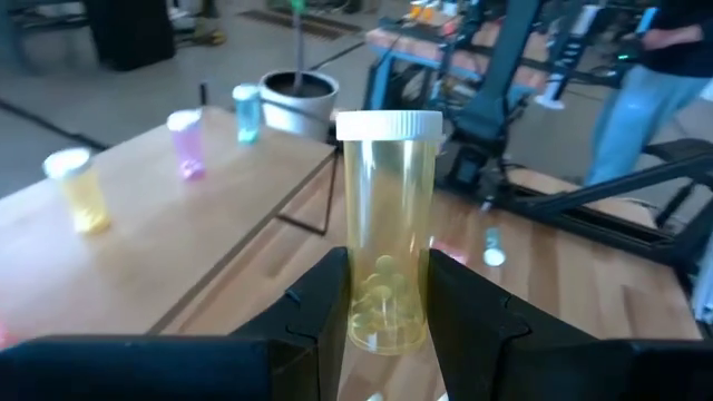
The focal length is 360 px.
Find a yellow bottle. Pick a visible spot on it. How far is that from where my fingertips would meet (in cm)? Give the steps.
Where the fingertips would meet: pixel (392, 266), depth ≈ 11.0 cm
Yellow bottle: pixel (390, 138), depth ≈ 8.6 cm
Forward = object depth − fingertip depth = 8.6 − 11.0 = -2.4 cm
Right of the fingertips ≈ -0.3 cm
Down from the fingertips ≈ -3.5 cm
Total distance = √(forward² + right² + down²) = √((-2.4)² + (-0.3)² + (-3.5)²) = 4.3 cm
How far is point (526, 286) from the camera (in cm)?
50.8
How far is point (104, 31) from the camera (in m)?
2.741
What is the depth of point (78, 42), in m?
3.180
